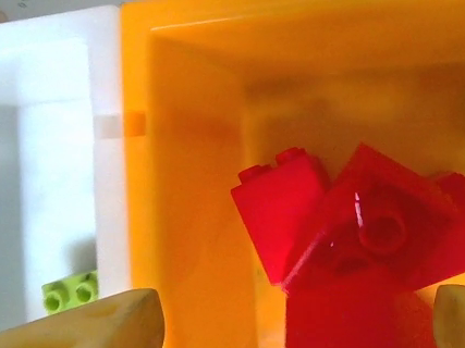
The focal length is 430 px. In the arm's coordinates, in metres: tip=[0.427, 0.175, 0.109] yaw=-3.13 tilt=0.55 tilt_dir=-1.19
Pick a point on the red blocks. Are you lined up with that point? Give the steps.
Red blocks: at (366, 223)
Where the gripper would land: (322, 271)
Error right in the picture ≈ 0.013 m
Error up in the picture ≈ 0.014 m
Picture right, in the arm's axes = (cos(yaw), sin(yaw)) = (cos(-3.13), sin(-3.13)) = (-1.000, -0.012)
Picture up, in the arm's axes = (-sin(yaw), cos(yaw)) = (0.012, -1.000)
Move = error right × picture right + error up × picture up = 0.013 × (-1.000, -0.012) + 0.014 × (0.012, -1.000) = (-0.013, -0.014) m
Goal = tip + move = (0.427, 0.175) + (-0.013, -0.014) = (0.414, 0.161) m
Distance to move = √((-0.013)² + (-0.014)²) = 0.019 m
Lined up (within 0.02 m)? 0.019 < 0.02, so yes
